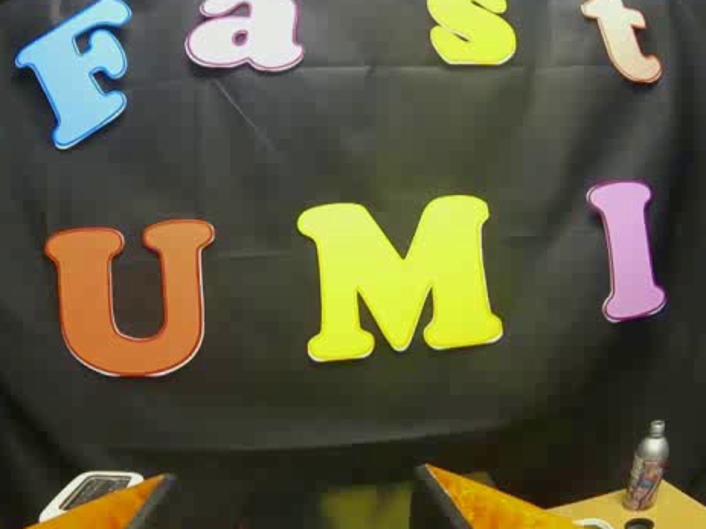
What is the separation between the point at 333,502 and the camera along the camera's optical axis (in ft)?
1.693

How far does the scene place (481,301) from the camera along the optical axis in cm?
82.1

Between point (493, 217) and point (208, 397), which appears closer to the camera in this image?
point (208, 397)

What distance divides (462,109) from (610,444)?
30.75 inches

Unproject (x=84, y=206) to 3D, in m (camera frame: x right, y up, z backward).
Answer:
(-0.466, 0.118, -0.755)

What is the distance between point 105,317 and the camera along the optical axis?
734 mm

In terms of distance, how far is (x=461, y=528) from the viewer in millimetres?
105

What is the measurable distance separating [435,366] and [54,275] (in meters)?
0.686

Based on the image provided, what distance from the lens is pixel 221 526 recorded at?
0.705 metres

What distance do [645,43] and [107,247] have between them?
4.209 feet

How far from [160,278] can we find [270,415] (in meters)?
0.314

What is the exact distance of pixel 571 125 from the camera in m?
0.868

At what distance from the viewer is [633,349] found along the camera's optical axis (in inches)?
32.29

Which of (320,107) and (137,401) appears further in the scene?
(320,107)

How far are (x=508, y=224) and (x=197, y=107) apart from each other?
23.75 inches

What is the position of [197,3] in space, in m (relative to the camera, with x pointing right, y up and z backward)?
(-0.291, 0.589, -0.801)

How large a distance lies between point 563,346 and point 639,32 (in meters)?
0.876

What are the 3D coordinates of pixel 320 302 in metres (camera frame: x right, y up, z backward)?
(-0.052, -0.071, -0.791)

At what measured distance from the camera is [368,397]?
768mm

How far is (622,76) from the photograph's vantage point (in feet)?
2.917

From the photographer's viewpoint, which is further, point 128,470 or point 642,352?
point 642,352
